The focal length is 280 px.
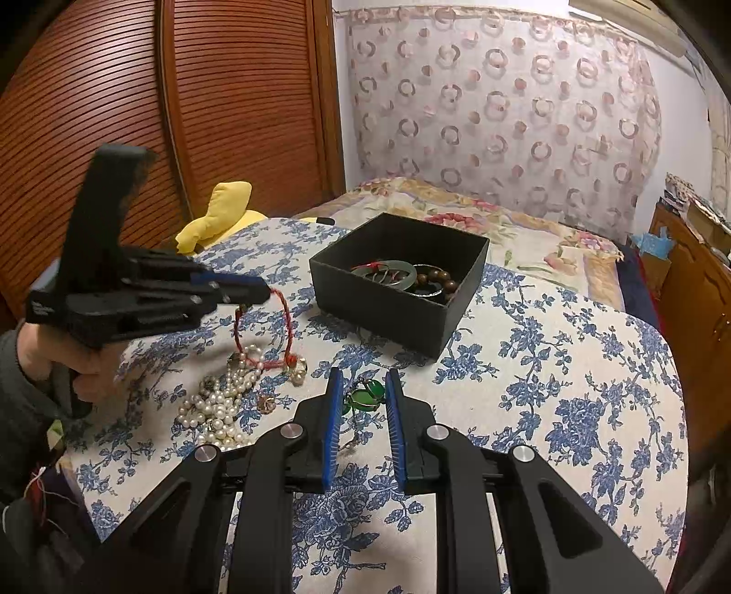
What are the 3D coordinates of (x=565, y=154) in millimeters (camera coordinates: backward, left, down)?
(-1276, -1316, -1002)

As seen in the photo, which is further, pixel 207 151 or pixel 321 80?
pixel 321 80

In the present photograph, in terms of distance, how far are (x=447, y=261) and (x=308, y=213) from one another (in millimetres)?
917

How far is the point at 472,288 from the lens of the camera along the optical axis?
0.249 m

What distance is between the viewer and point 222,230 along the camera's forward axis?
2.027 feet

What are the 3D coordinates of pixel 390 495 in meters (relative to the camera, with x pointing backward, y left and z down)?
(-0.141, -0.016, 0.111)

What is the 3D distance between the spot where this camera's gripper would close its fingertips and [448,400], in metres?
0.091

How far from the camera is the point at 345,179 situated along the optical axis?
7.305ft

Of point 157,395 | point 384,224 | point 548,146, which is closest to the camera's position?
point 157,395

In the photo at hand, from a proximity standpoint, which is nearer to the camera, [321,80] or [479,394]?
[479,394]

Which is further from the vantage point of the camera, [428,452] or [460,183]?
[460,183]

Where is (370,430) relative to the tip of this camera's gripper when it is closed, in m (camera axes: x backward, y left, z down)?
(-0.048, -0.003, 0.045)

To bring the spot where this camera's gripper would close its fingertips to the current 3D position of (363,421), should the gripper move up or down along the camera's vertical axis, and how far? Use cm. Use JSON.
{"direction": "down", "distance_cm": 4.1}

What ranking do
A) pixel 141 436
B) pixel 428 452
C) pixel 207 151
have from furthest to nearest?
pixel 207 151 → pixel 141 436 → pixel 428 452

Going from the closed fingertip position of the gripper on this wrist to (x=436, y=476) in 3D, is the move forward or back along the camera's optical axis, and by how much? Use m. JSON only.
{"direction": "back", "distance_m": 0.064}

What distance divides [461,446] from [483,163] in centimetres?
205.5

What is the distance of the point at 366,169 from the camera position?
2152 millimetres

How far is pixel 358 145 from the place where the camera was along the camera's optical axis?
2037 millimetres

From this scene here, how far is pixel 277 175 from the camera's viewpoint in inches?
40.21

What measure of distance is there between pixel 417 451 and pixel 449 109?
209.7 cm

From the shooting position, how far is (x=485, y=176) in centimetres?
169.7

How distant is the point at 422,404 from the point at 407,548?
0.332 ft

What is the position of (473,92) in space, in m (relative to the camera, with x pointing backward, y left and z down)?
(-1.358, -0.724, -1.430)

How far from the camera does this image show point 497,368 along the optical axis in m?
0.207

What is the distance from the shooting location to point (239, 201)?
2.041 ft

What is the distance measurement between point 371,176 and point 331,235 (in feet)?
6.652

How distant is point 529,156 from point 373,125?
118.5cm
